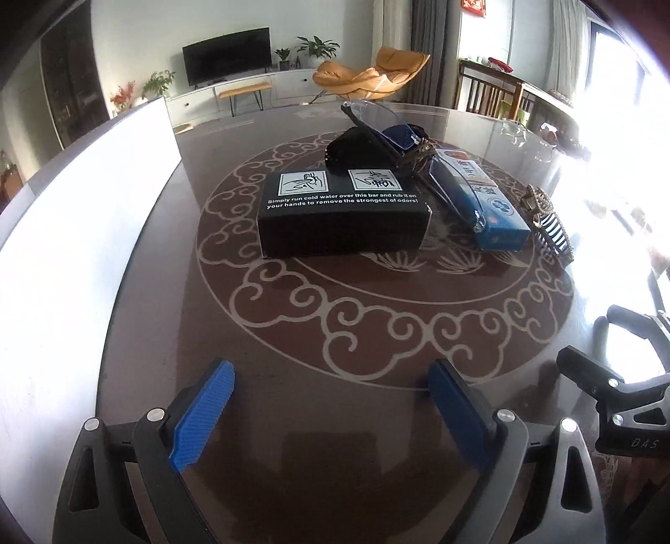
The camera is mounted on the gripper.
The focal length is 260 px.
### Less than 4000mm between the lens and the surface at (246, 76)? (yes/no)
Yes

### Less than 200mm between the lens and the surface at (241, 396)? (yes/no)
Yes

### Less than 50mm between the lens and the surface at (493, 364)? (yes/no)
No

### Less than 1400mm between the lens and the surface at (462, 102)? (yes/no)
No

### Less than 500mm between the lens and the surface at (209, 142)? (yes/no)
Yes

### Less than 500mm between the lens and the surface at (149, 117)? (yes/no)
Yes

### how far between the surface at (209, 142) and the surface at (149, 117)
Straight line: 144mm.

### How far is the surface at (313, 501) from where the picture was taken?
Close to 92mm.

